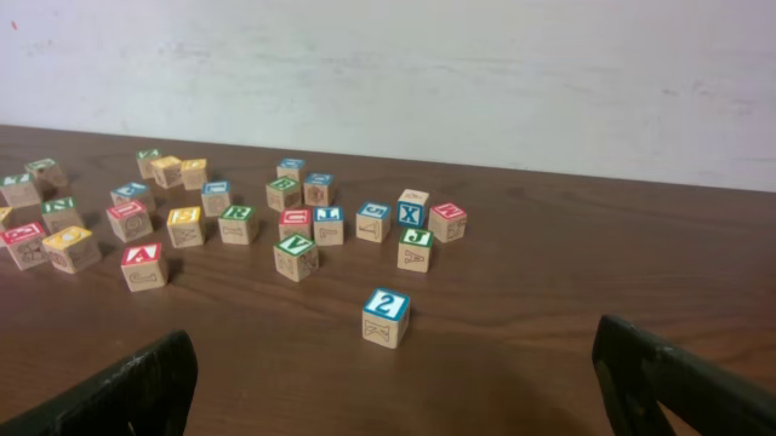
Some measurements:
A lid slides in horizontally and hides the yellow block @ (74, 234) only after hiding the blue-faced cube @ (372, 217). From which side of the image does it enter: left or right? right
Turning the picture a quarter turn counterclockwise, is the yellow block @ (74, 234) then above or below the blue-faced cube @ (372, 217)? below
